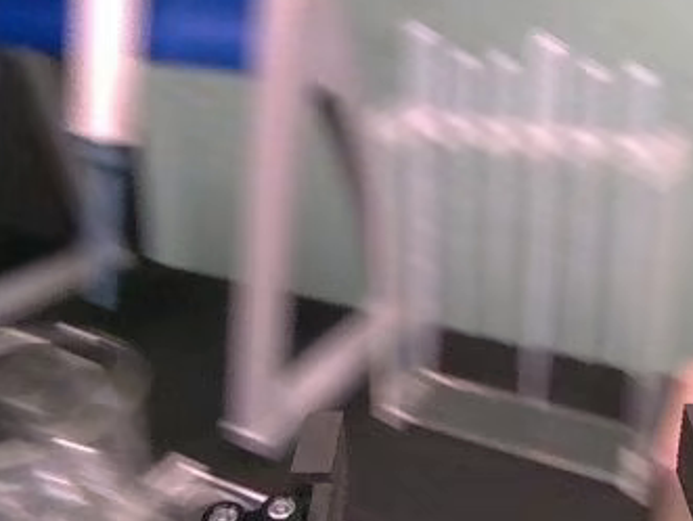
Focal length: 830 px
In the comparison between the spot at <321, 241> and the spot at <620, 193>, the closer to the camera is the spot at <620, 193>.
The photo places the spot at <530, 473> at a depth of 45.5 cm.
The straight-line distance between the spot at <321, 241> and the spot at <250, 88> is 20.4 cm.
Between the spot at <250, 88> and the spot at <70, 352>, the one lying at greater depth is the spot at <250, 88>.
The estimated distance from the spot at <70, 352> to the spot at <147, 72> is 74.0 cm.
